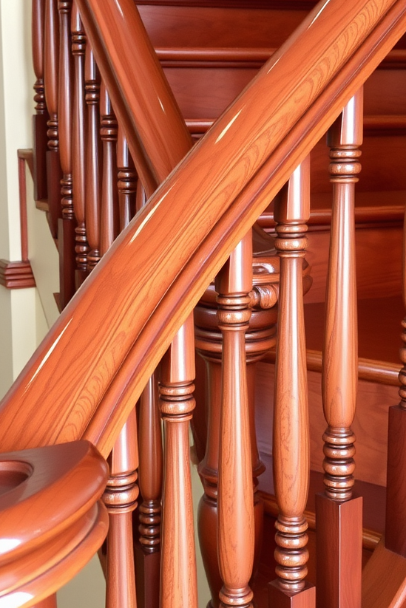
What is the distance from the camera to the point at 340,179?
1.06 meters

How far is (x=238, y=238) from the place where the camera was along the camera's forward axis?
92cm

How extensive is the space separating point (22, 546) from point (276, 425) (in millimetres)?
489

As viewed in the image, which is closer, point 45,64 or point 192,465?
point 192,465

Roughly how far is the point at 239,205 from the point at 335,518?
413 mm

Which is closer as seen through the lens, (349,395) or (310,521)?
(349,395)

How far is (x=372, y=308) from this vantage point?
1847 mm

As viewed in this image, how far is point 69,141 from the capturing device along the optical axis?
1786mm

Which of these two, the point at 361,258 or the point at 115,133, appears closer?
the point at 115,133

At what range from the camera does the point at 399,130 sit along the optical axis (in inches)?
88.0

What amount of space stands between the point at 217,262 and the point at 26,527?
372 millimetres

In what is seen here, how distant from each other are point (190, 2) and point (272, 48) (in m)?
0.26

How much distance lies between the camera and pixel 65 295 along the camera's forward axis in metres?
1.87

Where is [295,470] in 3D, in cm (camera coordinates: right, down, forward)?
(10, 19, 105)

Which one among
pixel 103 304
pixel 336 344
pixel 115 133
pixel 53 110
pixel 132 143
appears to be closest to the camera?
pixel 103 304

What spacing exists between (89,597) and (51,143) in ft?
3.17

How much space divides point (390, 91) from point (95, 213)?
114 cm

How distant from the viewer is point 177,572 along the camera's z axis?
0.93 metres

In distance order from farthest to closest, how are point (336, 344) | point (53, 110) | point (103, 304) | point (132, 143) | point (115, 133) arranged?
point (53, 110), point (115, 133), point (132, 143), point (336, 344), point (103, 304)

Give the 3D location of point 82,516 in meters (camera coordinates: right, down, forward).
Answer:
(-0.09, 0.15, 0.66)

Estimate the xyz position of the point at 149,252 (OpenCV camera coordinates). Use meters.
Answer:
(-0.05, -0.05, 0.87)

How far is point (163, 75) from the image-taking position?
1.41 meters

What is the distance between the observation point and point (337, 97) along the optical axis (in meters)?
1.01
